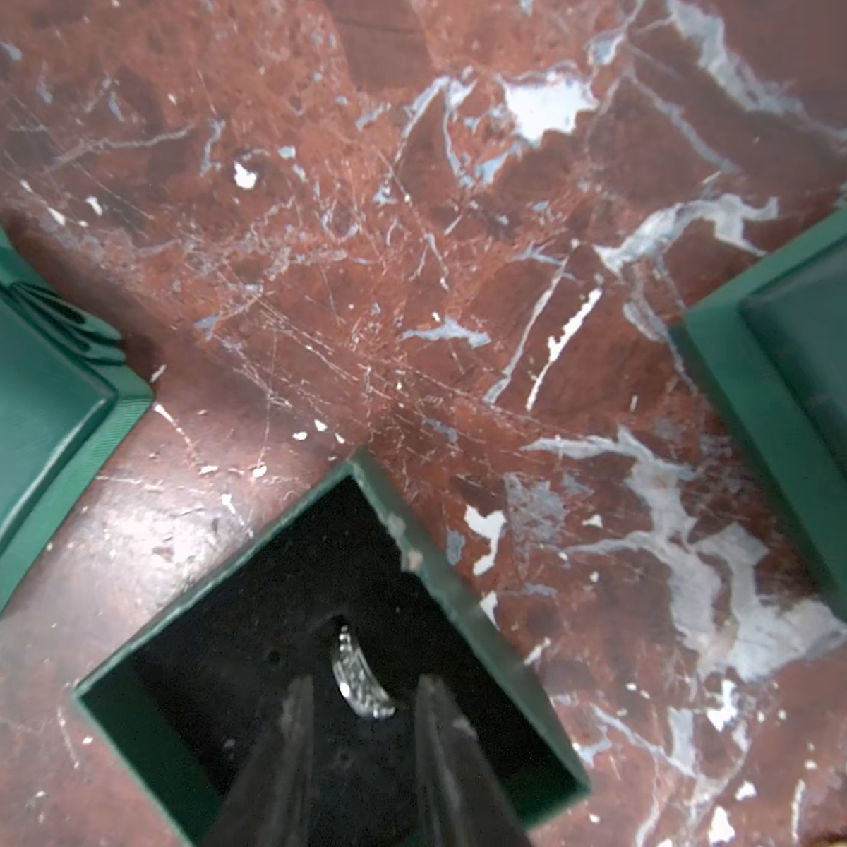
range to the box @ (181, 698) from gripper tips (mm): 54
